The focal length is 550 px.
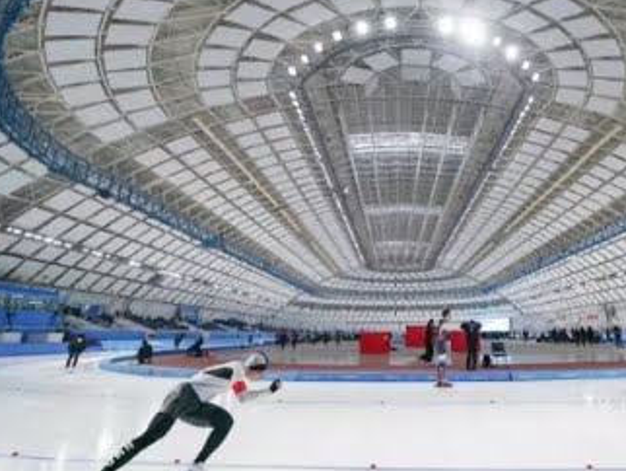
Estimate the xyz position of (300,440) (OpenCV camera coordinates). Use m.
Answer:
(-0.10, 2.76, 8.08)

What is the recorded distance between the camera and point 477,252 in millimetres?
62152

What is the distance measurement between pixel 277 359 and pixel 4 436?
71.0 feet

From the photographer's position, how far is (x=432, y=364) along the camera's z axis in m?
21.8

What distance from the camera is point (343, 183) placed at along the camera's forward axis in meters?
41.2

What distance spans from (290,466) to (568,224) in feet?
143

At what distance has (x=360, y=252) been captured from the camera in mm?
66853

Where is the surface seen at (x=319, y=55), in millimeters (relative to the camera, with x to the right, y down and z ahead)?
(299, -7244, 21511)

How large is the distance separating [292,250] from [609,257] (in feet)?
106

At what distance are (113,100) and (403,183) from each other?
80.0 feet

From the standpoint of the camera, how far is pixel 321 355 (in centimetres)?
3431

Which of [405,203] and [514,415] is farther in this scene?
[405,203]

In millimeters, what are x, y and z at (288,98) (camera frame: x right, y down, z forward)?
(-1058, -6450, 25512)

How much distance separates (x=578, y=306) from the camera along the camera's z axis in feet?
227

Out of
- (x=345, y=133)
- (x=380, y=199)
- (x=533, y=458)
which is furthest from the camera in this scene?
(x=380, y=199)

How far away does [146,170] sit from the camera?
33.7 metres

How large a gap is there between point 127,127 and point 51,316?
87.4ft

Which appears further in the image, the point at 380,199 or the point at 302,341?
the point at 302,341

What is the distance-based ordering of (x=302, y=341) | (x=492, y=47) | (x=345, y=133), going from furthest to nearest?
(x=302, y=341)
(x=345, y=133)
(x=492, y=47)

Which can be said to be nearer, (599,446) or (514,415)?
(599,446)

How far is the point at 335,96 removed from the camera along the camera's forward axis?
2707cm

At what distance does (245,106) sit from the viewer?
1035 inches

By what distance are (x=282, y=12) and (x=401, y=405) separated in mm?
13527
